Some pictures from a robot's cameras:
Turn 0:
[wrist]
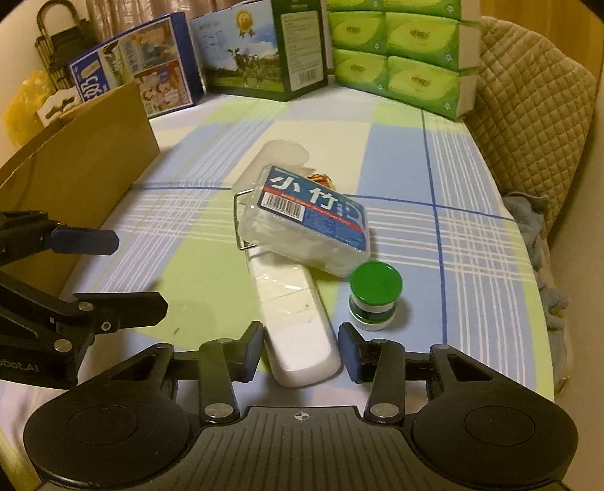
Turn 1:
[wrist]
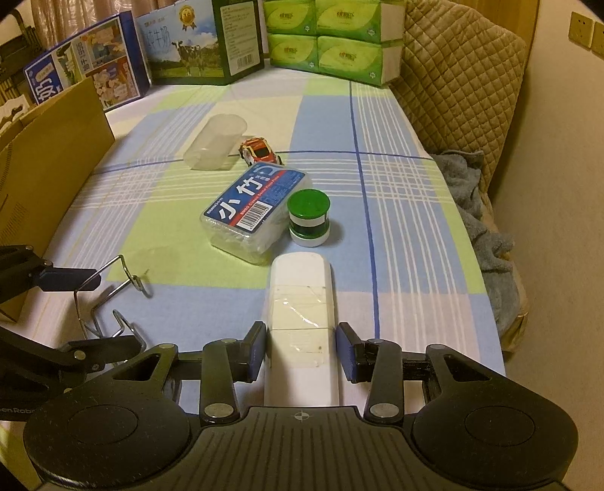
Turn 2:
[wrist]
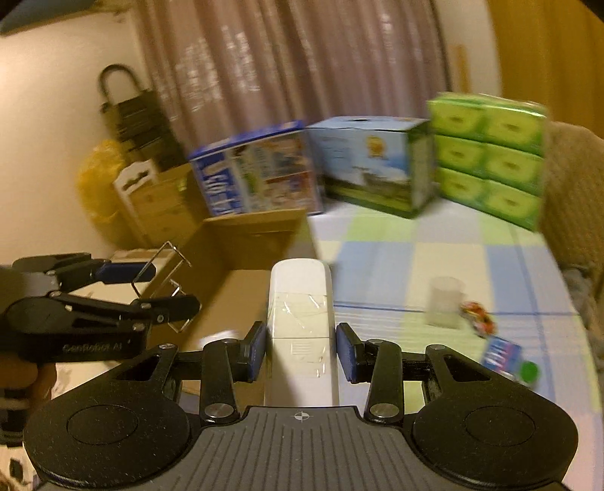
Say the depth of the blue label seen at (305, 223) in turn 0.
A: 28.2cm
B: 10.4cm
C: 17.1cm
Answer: C
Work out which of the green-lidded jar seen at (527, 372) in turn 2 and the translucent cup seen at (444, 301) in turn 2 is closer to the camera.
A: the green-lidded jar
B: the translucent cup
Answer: A
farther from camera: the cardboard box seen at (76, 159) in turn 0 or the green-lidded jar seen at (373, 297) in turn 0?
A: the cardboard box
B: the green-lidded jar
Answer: A
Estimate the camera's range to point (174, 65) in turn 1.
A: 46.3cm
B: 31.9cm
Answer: A
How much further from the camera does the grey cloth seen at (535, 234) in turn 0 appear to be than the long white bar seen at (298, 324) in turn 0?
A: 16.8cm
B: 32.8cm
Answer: B
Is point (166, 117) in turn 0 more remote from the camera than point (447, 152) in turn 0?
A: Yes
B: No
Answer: A
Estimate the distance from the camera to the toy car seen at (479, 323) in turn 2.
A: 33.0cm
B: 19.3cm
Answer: A
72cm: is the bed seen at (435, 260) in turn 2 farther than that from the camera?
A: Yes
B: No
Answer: B
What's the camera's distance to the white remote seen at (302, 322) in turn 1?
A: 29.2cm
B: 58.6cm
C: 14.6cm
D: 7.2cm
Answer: C
